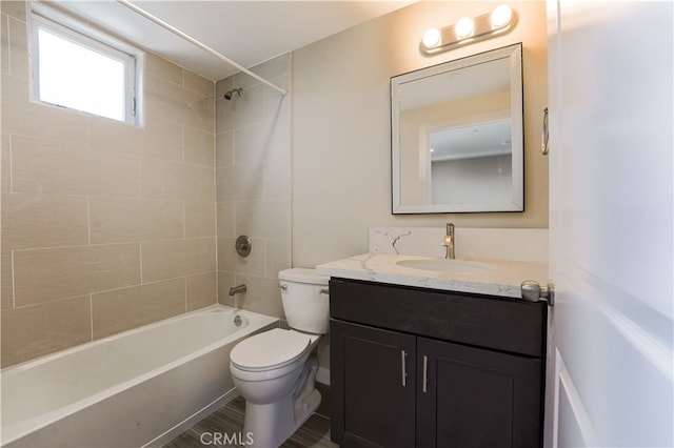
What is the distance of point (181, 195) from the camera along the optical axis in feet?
7.80

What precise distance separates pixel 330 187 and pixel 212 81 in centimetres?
156

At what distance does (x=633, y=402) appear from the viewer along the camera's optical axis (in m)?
0.28

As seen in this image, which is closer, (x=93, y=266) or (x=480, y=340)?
(x=480, y=340)

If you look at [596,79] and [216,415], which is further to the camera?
[216,415]

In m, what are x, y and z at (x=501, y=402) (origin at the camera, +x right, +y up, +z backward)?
(0.58, -0.63, -1.04)

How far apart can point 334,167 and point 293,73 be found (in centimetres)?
83

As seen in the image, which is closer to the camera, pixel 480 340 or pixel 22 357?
pixel 480 340

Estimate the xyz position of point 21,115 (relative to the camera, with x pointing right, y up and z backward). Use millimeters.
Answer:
(-1683, 582, -1578)

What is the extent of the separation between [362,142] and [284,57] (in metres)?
0.97

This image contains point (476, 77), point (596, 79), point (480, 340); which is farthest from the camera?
point (476, 77)

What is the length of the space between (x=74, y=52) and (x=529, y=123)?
8.91 ft

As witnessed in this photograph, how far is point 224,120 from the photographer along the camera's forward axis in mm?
2576

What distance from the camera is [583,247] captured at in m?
0.43

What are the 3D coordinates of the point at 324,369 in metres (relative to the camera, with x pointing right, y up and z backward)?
(-0.09, -1.04, -2.11)

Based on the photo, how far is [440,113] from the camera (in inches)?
66.0

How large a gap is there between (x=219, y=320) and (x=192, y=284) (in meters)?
0.37

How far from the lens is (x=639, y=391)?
0.87 feet

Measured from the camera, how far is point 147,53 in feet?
7.02

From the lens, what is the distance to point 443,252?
1.63 metres

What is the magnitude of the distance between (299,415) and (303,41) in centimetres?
244

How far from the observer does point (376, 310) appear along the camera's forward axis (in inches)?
50.8

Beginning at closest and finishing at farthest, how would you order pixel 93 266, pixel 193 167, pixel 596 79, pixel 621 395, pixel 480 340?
pixel 621 395 < pixel 596 79 < pixel 480 340 < pixel 93 266 < pixel 193 167
